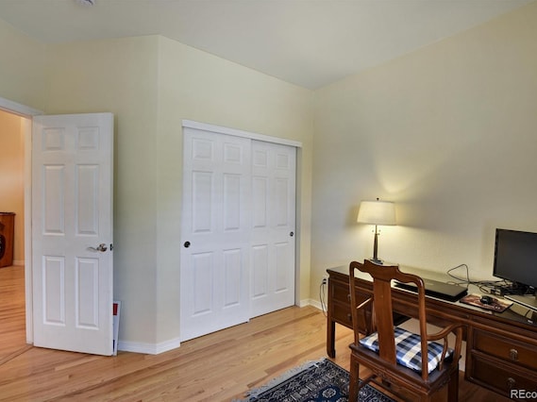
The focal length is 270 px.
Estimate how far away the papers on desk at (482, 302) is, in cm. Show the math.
Edges: (465, 295), (508, 308)
Physical size: about 27.1 cm
Size in pixels = sqrt((508 - 465)^2 + (308 - 295)^2) = 45 px
Depth = focal length * physical size / size in pixels = 270 * 27.1 / 45 = 162.6 cm
